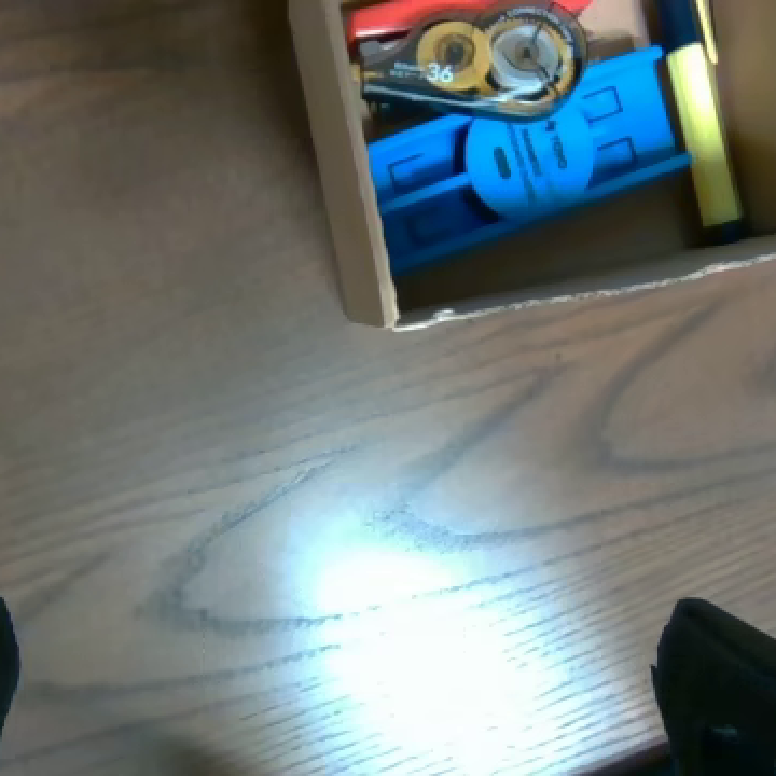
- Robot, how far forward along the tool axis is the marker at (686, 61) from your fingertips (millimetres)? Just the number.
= 252
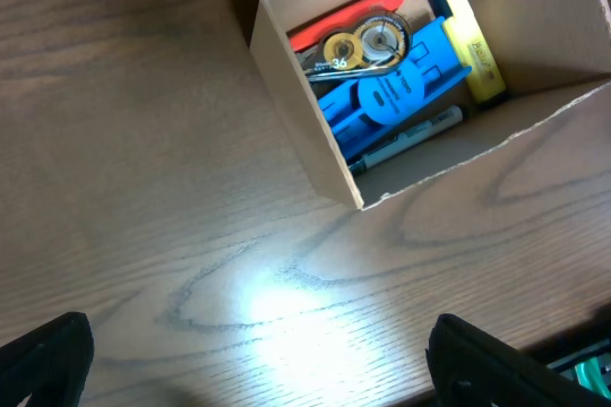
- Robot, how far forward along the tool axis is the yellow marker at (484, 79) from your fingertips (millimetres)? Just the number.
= 242
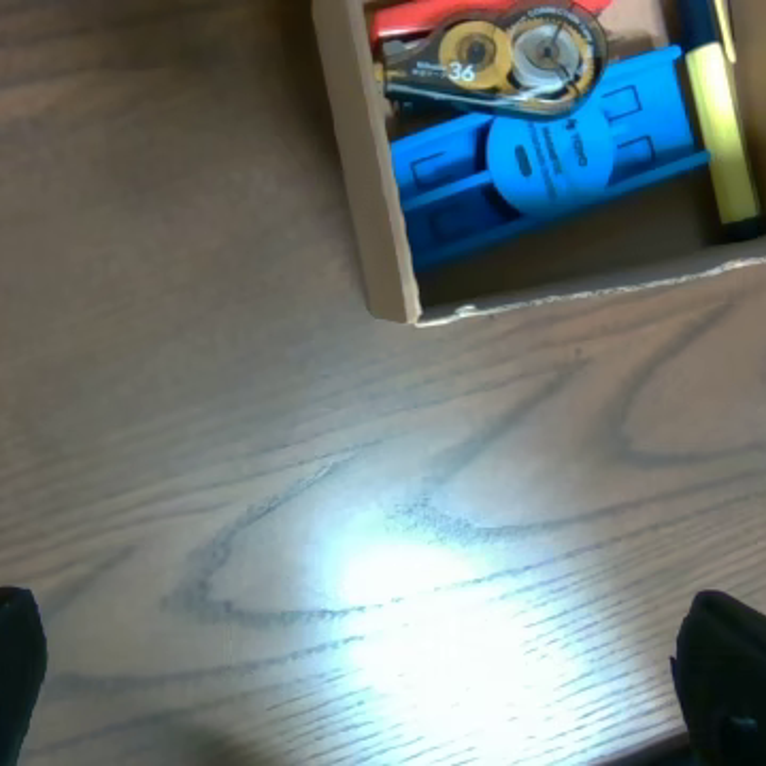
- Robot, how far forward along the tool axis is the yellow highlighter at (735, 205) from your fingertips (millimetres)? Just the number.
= 236
